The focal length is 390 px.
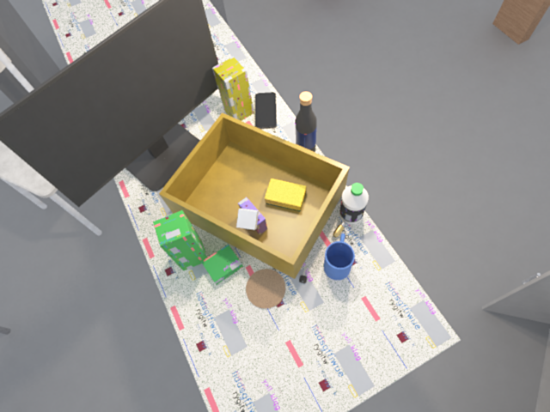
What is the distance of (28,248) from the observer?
6.586 ft

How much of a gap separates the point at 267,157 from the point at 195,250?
375 mm

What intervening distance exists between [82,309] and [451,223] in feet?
5.993

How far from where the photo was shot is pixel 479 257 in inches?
71.56

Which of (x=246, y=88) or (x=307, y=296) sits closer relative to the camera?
(x=307, y=296)

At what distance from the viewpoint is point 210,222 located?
97.9 cm

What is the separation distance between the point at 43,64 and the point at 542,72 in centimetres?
287.3

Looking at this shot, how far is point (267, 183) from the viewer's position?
1137 millimetres

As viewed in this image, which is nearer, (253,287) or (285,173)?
(253,287)

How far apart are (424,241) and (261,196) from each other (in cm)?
108.6

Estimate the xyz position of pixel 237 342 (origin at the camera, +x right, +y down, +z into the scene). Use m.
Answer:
(-0.091, 0.332, 0.946)

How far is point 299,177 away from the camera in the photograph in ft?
3.733

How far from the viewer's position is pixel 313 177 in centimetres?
112.5

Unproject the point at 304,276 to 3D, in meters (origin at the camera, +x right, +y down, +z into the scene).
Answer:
(0.077, 0.183, 1.004)

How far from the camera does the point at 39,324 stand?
1826 mm

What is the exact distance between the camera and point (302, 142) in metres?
1.103

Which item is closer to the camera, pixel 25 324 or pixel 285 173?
pixel 285 173
